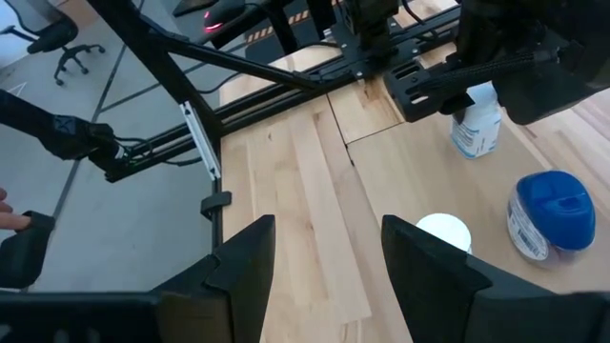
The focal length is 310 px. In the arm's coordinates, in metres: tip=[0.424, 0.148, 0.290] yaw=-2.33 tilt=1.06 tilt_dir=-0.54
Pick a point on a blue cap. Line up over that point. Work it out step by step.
Blue cap: at (552, 205)
Going straight down, the gripper lands: below the image
Gap right in the image ≈ 0.131 m
Gap up in the image ≈ 0.076 m
Image right, in the arm's axes = (cos(yaw), sin(yaw)) = (cos(-2.33), sin(-2.33)) = (-0.688, -0.725)
Image up, in the arm's axes = (-sin(yaw), cos(yaw)) = (0.725, -0.688)
Move = gap right · image right + gap up · image up = 0.131 · (-0.688, -0.725) + 0.076 · (0.725, -0.688) = (-0.035, -0.147) m
Target = tip + move = (0.424, 0.148) + (-0.035, -0.147) = (0.389, 0.001) m
Length of the move = √((-0.035)² + (-0.147)²) = 0.151 m
Lined up to begin with (within 0.02 m)? 0.151 ≥ 0.02, so no
